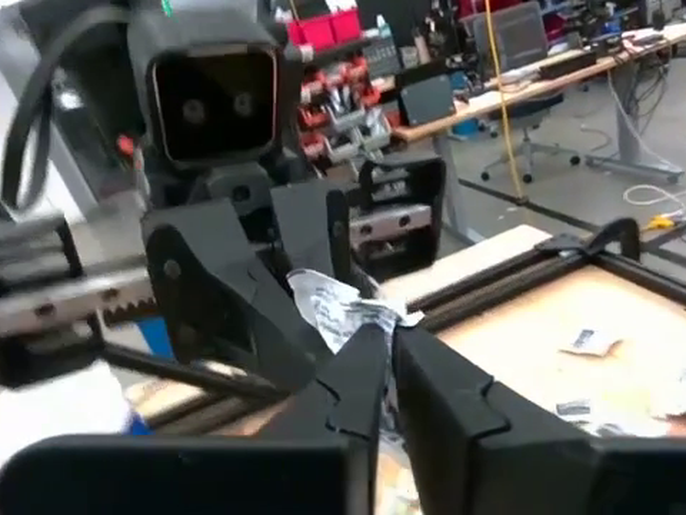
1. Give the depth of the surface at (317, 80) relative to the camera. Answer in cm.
About 203.3 centimetres from the camera.
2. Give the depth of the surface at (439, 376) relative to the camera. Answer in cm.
About 7.5 centimetres from the camera.
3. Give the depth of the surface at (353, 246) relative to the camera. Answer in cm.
About 20.1 centimetres from the camera.
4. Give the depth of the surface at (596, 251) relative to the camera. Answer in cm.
About 65.7 centimetres from the camera.
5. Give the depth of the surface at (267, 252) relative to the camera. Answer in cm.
About 17.2 centimetres from the camera.
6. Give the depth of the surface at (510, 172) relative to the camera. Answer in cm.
About 336.0 centimetres from the camera.
